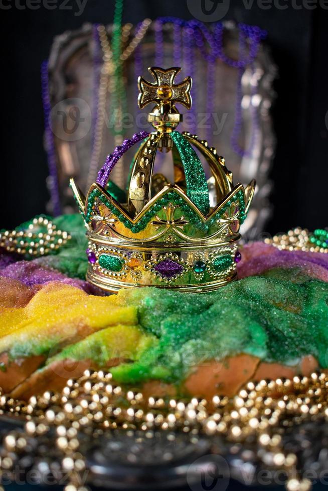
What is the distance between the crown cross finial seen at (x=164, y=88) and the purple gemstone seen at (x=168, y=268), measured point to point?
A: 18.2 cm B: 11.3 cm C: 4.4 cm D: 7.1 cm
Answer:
B
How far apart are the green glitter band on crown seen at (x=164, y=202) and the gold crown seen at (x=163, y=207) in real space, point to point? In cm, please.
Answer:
0.3 cm.
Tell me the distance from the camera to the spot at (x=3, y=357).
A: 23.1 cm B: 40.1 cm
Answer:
B
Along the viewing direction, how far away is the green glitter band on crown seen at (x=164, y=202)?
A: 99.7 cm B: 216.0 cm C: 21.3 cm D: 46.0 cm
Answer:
D
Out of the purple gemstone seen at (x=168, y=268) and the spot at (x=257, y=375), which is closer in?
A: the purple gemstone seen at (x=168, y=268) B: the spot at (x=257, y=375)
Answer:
B
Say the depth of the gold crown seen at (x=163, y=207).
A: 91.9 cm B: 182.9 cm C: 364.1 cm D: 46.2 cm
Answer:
D
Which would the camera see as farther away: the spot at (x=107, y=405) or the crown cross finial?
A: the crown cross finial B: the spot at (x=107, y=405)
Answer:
A
